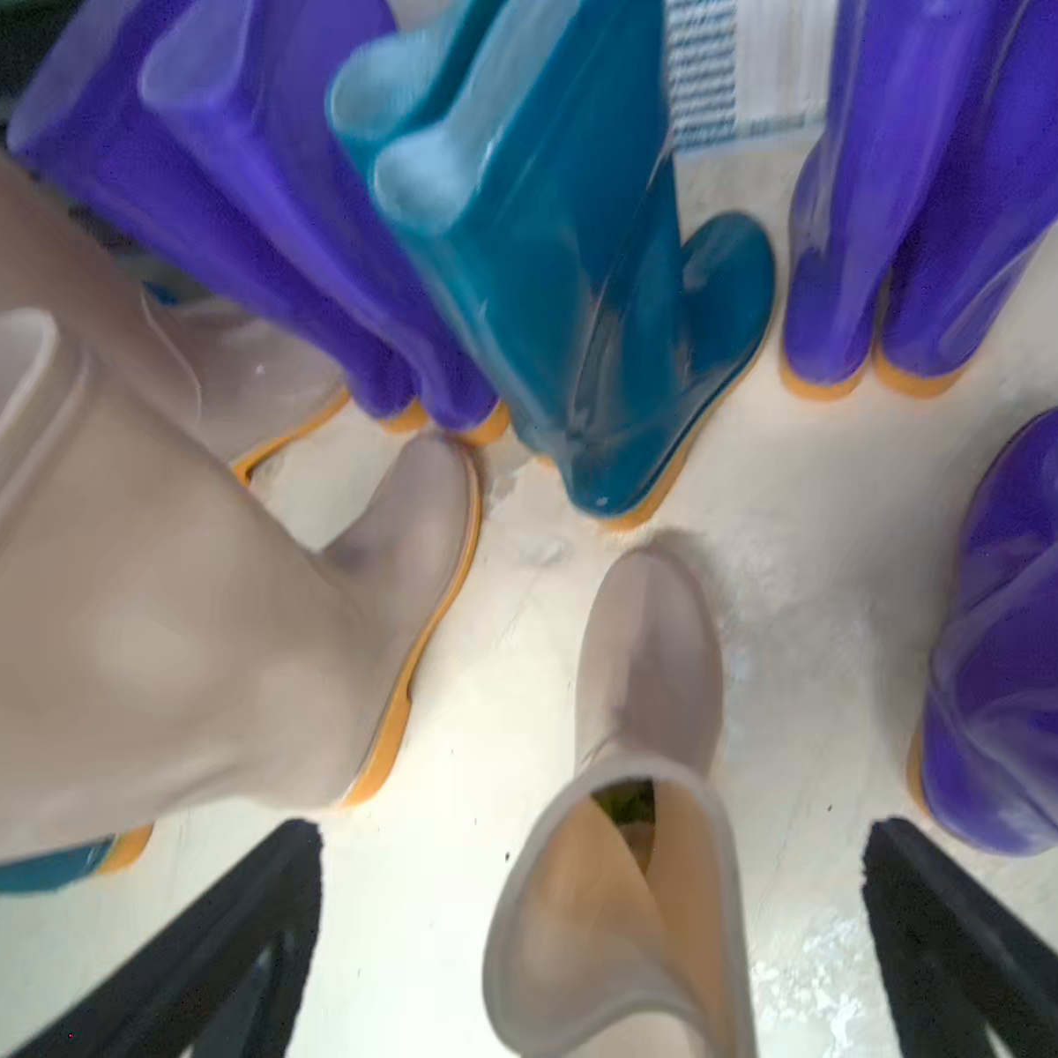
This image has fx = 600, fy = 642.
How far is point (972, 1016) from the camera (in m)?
0.07
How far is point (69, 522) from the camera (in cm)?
20.3
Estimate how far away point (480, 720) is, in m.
0.39
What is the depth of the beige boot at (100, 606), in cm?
21.6
